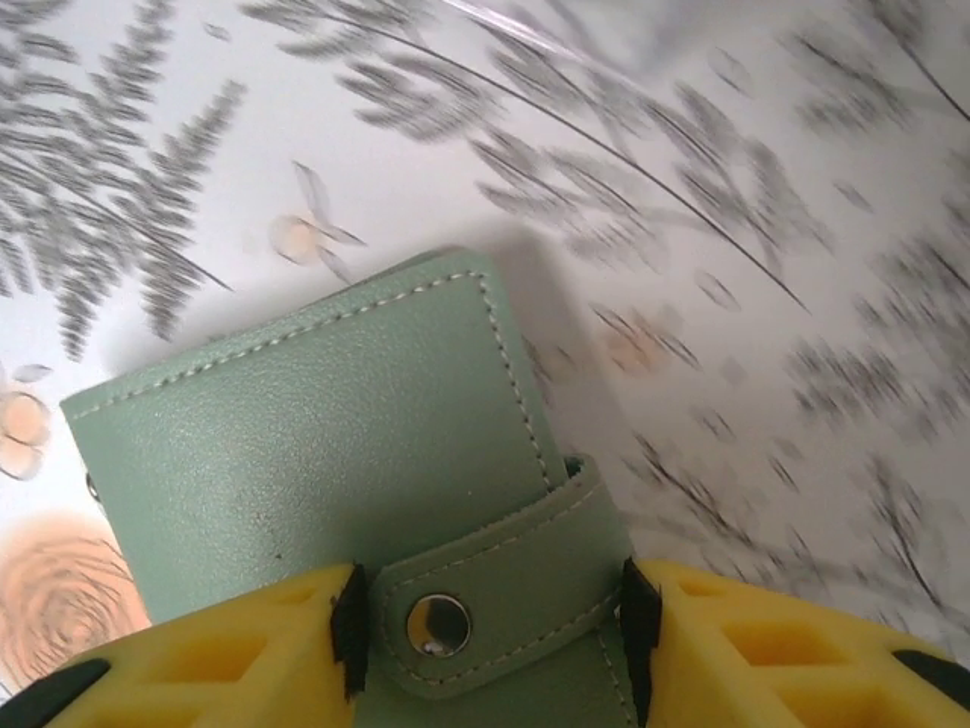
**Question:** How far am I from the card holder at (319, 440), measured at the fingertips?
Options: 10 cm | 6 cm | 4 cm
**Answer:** 4 cm

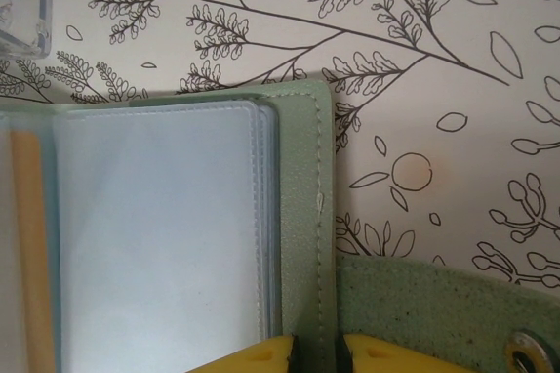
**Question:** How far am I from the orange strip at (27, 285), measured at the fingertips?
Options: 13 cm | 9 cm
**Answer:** 9 cm

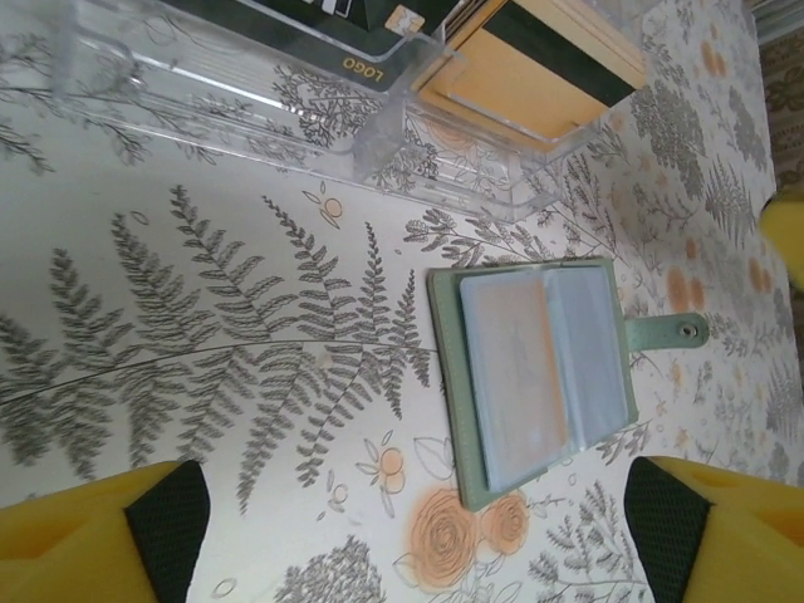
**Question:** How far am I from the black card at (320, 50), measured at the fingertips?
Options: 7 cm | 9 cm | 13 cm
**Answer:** 13 cm

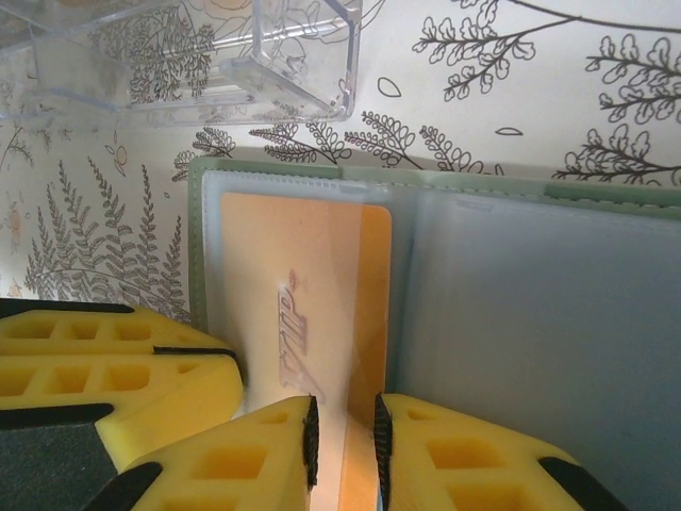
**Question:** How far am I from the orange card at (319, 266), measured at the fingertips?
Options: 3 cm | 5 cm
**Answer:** 3 cm

